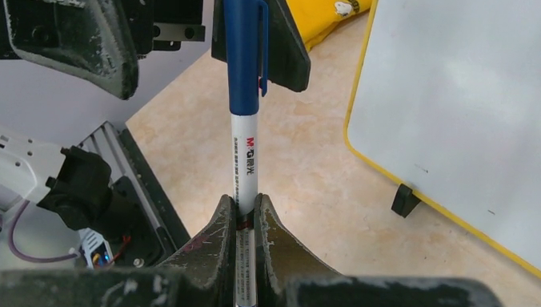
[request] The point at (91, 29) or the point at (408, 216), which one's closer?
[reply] the point at (91, 29)
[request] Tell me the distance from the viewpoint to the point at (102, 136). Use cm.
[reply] 71.7 cm
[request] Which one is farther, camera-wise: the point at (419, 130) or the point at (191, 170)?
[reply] the point at (191, 170)
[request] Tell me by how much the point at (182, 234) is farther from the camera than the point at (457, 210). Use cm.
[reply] 17.0 cm
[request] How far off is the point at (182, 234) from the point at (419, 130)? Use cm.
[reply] 33.6 cm
